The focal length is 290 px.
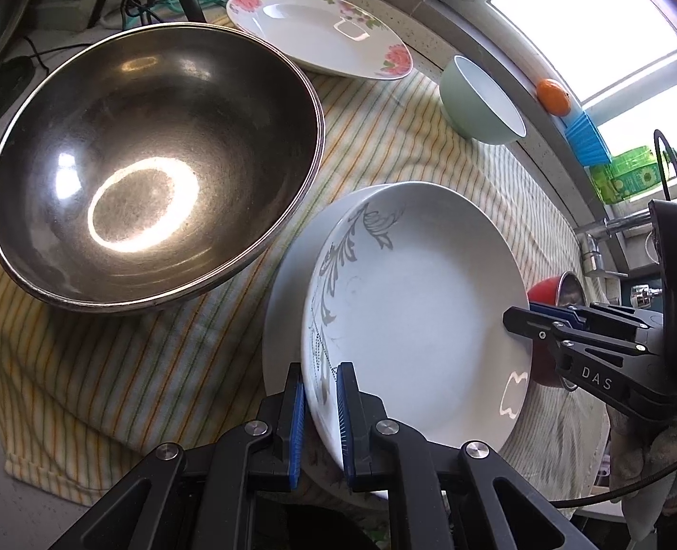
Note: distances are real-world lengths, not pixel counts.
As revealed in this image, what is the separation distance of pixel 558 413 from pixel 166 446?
41.3cm

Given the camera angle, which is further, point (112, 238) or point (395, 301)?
point (395, 301)

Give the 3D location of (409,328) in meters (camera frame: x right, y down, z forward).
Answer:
(0.042, 0.030, 0.166)

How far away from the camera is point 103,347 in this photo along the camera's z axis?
113 mm

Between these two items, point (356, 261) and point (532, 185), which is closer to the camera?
point (356, 261)

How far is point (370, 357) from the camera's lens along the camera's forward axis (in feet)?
0.492

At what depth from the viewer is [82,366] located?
0.105 m

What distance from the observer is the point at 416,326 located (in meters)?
0.169

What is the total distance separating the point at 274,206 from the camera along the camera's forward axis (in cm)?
11.3

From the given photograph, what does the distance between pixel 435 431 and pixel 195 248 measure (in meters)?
0.170

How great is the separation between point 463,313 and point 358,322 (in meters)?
0.085

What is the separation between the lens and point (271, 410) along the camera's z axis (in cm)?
8.2

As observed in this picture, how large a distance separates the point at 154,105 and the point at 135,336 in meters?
0.123

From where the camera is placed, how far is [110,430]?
0.344ft

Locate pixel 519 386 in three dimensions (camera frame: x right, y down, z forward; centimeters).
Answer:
(13.1, 7.7, 17.0)

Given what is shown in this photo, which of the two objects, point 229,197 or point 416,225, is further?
point 416,225

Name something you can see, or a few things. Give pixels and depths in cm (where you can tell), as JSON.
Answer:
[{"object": "rose-patterned plate", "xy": [318, 32]}, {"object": "pale green bowl", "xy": [480, 103], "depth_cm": 21.2}, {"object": "plain white plate", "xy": [285, 303], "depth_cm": 11.6}, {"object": "large steel bowl", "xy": [152, 179], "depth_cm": 12.6}]

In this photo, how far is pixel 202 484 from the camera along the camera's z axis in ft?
0.183
